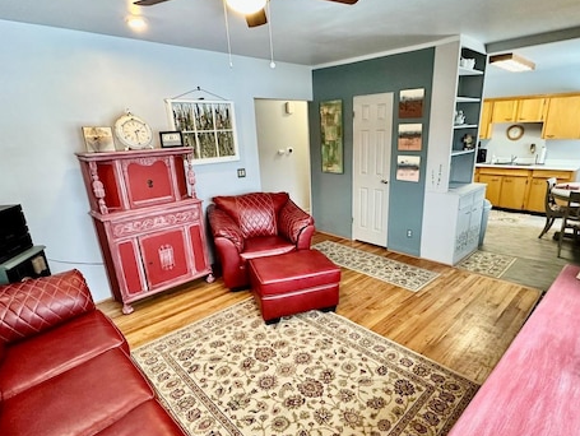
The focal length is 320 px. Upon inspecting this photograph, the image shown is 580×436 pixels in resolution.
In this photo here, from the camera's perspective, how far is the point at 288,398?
6.25ft

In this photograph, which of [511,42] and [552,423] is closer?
[552,423]

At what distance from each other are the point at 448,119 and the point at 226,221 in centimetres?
265

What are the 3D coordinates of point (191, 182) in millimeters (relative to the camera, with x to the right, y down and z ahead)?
(-974, -341, 3356)

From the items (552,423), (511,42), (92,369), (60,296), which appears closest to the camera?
(552,423)

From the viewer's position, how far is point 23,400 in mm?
1422

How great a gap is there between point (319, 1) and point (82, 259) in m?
3.00

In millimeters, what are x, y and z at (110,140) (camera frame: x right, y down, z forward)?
(-1587, -676, 3044)

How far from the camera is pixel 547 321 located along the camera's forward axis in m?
1.12

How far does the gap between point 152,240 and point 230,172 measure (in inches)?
52.5

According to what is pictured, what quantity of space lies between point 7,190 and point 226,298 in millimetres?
1981

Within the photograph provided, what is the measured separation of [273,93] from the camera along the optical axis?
14.1 feet

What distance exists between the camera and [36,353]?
1.69m

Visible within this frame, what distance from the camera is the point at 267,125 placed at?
5482 millimetres

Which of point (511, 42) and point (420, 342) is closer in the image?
point (420, 342)

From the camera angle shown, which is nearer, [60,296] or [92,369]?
[92,369]

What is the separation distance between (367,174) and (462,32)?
1.86m

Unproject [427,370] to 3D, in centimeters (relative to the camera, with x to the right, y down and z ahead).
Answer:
(94, 104, 202)

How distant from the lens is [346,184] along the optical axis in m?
4.67

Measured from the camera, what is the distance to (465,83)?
12.5 feet

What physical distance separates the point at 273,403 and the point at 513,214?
5.81 m

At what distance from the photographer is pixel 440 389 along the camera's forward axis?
1.86 meters

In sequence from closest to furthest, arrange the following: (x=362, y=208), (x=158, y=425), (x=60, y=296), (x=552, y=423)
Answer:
1. (x=552, y=423)
2. (x=158, y=425)
3. (x=60, y=296)
4. (x=362, y=208)
